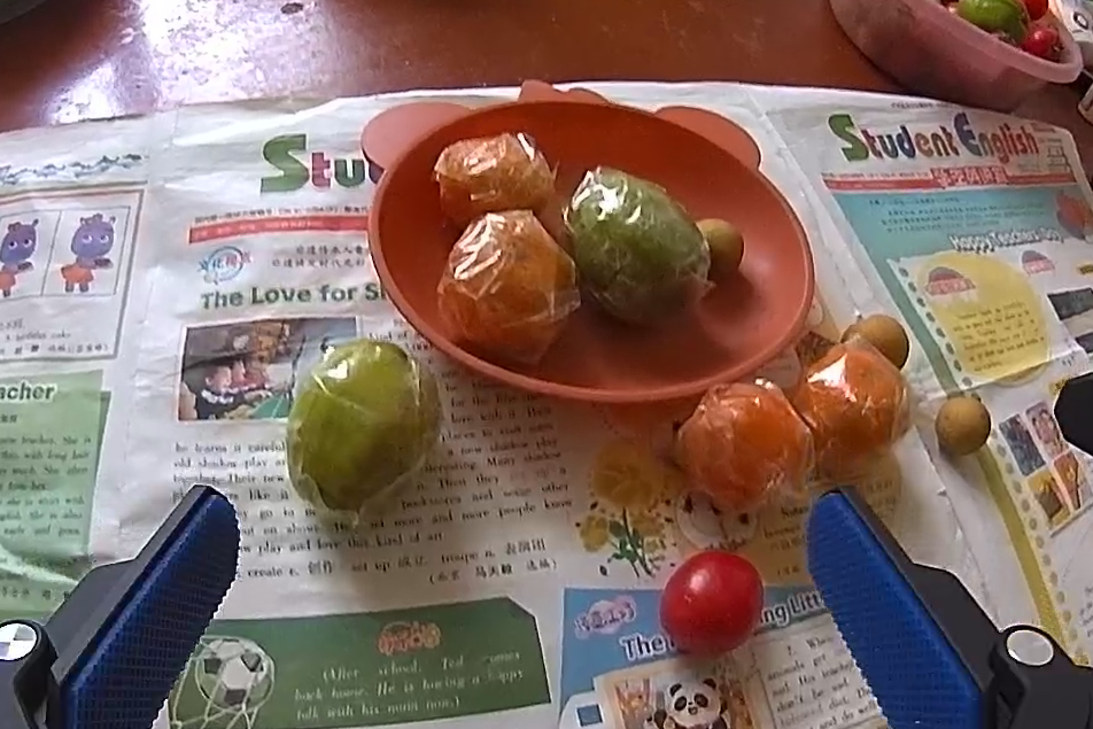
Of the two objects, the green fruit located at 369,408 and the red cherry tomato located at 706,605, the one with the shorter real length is the red cherry tomato.
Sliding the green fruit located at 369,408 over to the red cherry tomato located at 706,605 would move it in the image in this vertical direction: down.
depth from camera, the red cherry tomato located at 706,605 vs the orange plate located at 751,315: closer
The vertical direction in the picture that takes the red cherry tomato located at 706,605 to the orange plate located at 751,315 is up.
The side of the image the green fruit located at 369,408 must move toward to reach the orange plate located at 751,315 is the right.
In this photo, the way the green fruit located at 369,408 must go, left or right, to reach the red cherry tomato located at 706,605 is right.
